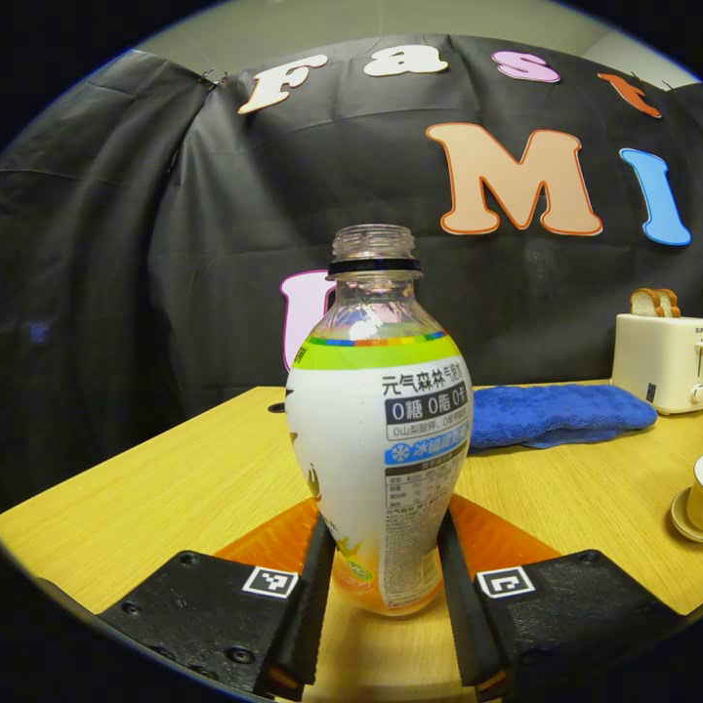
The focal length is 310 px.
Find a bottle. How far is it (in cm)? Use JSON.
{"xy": [377, 387], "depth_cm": 7.4}
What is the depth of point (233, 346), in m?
0.645
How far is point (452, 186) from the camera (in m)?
0.514
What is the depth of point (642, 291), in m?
0.391
